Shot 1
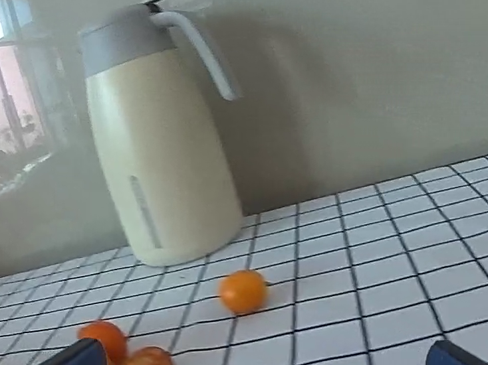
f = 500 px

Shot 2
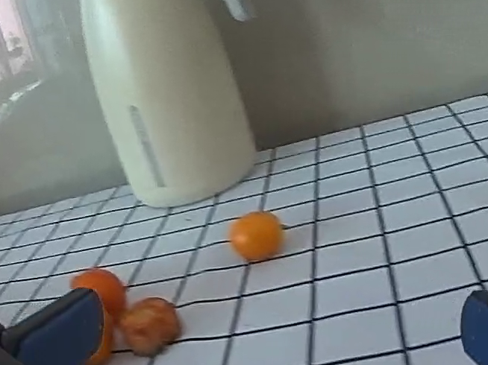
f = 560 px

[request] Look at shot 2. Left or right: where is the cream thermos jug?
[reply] left
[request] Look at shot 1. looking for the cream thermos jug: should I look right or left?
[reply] left
